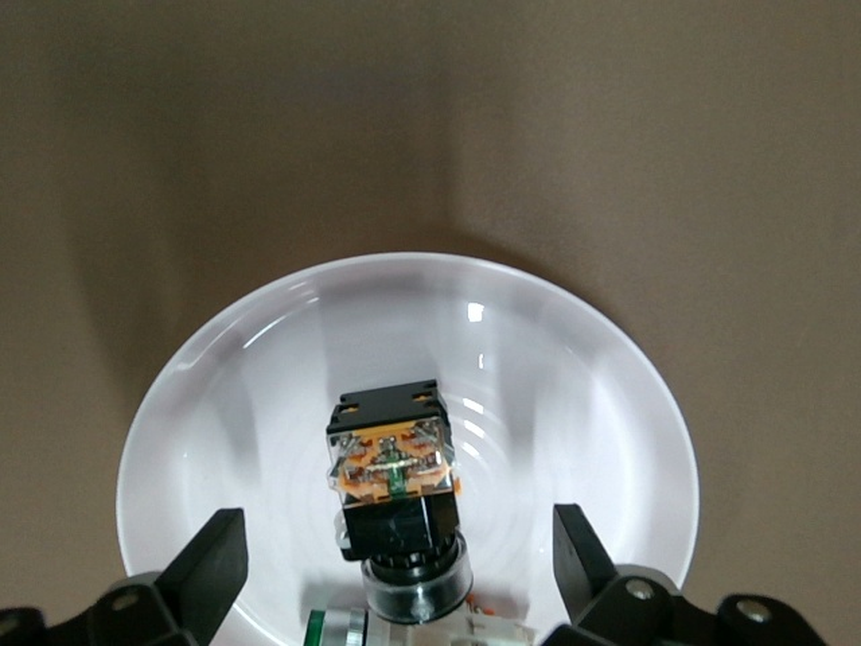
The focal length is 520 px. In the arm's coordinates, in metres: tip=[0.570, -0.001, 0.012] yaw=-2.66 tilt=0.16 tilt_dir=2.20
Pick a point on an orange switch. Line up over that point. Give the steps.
Orange switch: pixel (393, 464)
Where the gripper would land: (399, 514)
Offset right in the image ~ -0.001 m
Offset up in the image ~ 0.024 m
Image right, in the arm's axes = (cos(yaw), sin(yaw)) = (cos(-2.66), sin(-2.66)) = (-0.886, -0.463)
Image up, in the arm's axes = (-sin(yaw), cos(yaw)) = (0.463, -0.886)
Move = offset right * image right + offset up * image up = -0.001 * (-0.886, -0.463) + 0.024 * (0.463, -0.886) = (0.012, -0.021) m
New position = tip + move = (0.570, -0.001) + (0.012, -0.021) = (0.582, -0.022) m
Length of the move = sqrt(0.012**2 + (-0.021)**2) = 0.024 m
Lined up already (within 0.02 m)? 0.024 >= 0.02, so no
